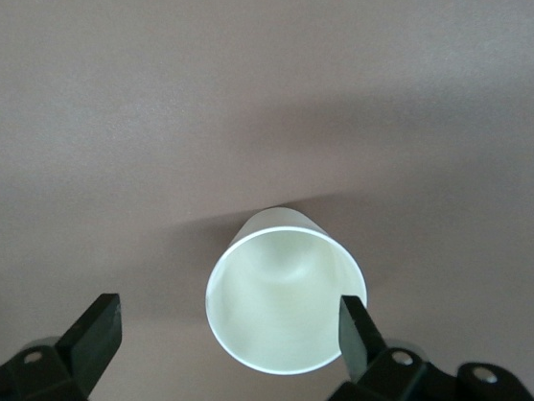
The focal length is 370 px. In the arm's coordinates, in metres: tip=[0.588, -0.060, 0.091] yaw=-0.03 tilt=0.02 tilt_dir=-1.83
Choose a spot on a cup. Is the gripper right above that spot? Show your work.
Cup: pixel (276, 285)
Spot straight below the gripper: (238, 255)
Gap right in the picture: about 0.026 m
Gap up in the picture: about -0.024 m
Picture right, in the arm's axes = (cos(yaw), sin(yaw)) = (cos(-0.03), sin(-0.03)) = (1.000, -0.030)
Picture up, in the arm's axes = (-sin(yaw), cos(yaw)) = (0.030, 1.000)
Move = gap right * picture right + gap up * picture up = 0.026 * (1.000, -0.030) + (-0.024) * (0.030, 1.000) = (0.025, -0.025) m
Target = tip + move = (0.588, -0.060) + (0.025, -0.025) = (0.613, -0.085) m
Length of the move = sqrt(0.025^2 + (-0.025)^2) = 0.035 m
Lined up (within 0.02 m)? 0.035 >= 0.02, so no
